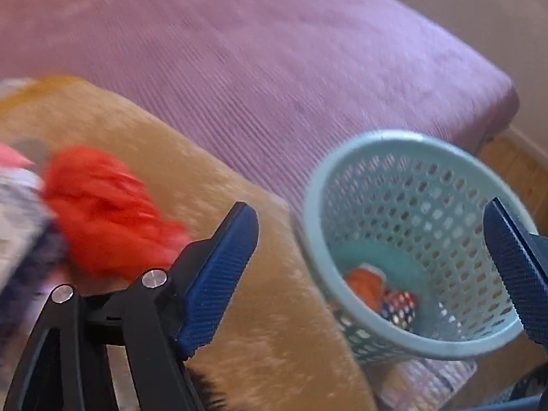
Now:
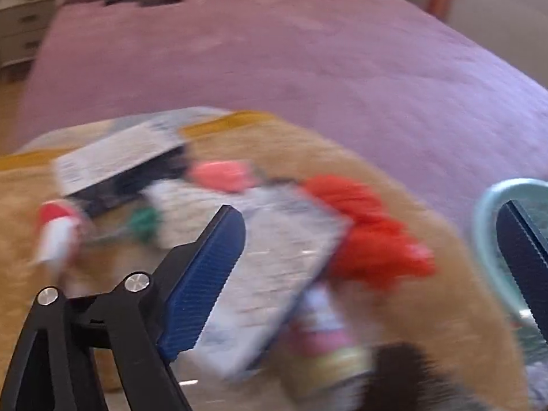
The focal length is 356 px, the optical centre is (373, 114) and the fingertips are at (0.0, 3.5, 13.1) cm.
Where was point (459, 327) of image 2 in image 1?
[259, 343]
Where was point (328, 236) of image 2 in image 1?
[24, 233]
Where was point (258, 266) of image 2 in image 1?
out of view
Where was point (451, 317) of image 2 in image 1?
[248, 329]
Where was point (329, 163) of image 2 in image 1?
[114, 131]
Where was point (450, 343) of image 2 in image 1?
[247, 365]
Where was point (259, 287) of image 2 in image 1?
out of view
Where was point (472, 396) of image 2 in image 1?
out of view
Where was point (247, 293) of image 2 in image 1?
out of view
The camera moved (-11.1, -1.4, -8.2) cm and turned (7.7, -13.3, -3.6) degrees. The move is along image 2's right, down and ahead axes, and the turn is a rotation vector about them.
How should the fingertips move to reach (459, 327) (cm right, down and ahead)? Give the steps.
Match in image 1: (259, 343)
Lens distortion: too large to triangulate
Depth ≈ 25.2 cm
Right of the camera ≈ 7.2 cm
Down from the camera ≈ 17.8 cm
From the fingertips = (right, down, depth) − fingertips = (7.2, 17.8, 25.2) − (0.0, 3.5, 13.1) = (7.2, 14.3, 12.1) cm
Between the fingers? no
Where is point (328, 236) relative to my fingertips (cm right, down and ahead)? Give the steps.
Match in image 1: (24, 233)
Lens distortion: too large to triangulate
Depth ≈ 20.6 cm
Right of the camera ≈ -2.7 cm
Down from the camera ≈ 7.4 cm
From the fingertips = (right, down, depth) − fingertips = (-2.7, 7.4, 20.6) − (0.0, 3.5, 13.1) = (-2.7, 3.9, 7.5) cm
Between the fingers? no
